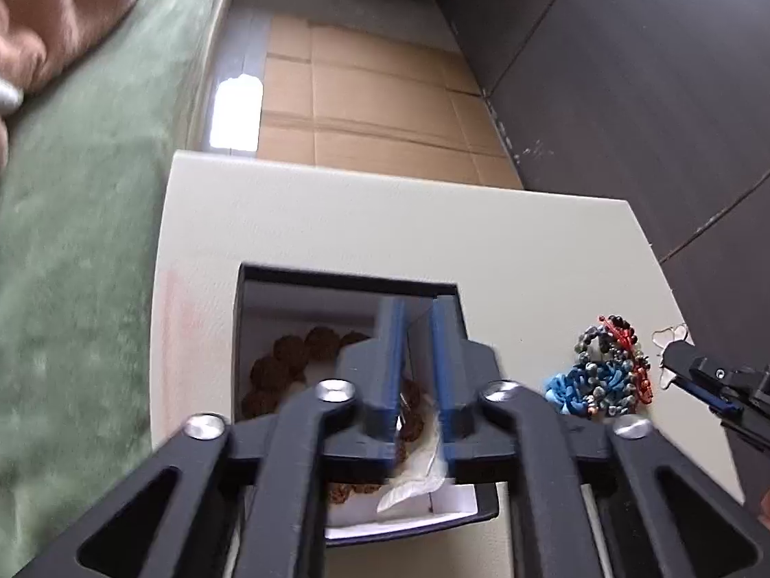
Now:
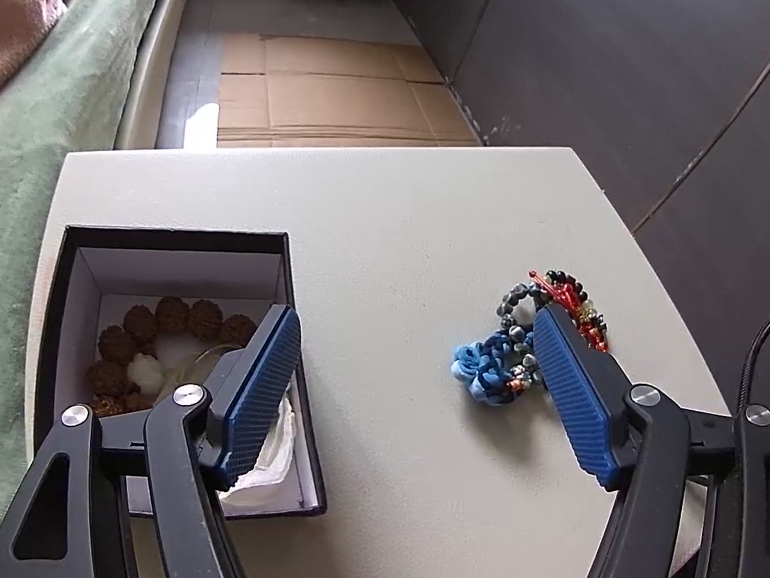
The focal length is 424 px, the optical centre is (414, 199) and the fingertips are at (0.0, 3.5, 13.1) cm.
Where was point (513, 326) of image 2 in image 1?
[589, 363]
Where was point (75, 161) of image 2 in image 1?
[183, 164]
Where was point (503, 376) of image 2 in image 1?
[584, 404]
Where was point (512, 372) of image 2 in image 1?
[586, 401]
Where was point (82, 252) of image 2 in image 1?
[245, 284]
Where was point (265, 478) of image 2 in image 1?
[423, 489]
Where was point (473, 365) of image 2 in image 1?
[562, 394]
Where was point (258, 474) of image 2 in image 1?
[414, 485]
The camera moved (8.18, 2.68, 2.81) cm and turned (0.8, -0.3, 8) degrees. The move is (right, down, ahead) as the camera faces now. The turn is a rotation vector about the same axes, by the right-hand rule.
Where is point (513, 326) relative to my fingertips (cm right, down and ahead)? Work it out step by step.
Same point in image 1: (589, 363)
Lens distortion: too large to triangulate
Depth ≈ 23.4 cm
Right of the camera ≈ 5.8 cm
Down from the camera ≈ 7.4 cm
From the fingertips = (right, down, depth) - fingertips = (5.8, 7.4, 23.4) - (0.0, 3.5, 13.1) = (5.8, 3.9, 10.3) cm
Is that point where the fingertips would close? no
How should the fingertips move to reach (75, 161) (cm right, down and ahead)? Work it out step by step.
Same point in image 1: (183, 164)
Lens distortion: too large to triangulate
Depth ≈ 21.8 cm
Right of the camera ≈ -22.9 cm
Down from the camera ≈ -2.6 cm
From the fingertips = (right, down, depth) - fingertips = (-22.9, -2.6, 21.8) - (0.0, 3.5, 13.1) = (-22.9, -6.1, 8.7) cm
Is that point where the fingertips would close? no
